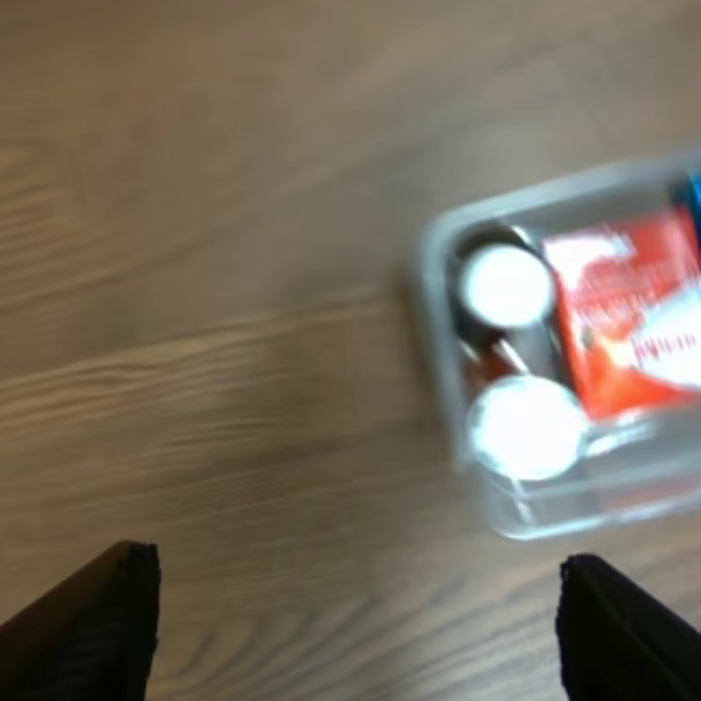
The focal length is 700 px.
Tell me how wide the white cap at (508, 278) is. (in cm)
3.3 cm

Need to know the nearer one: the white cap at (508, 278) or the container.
the white cap

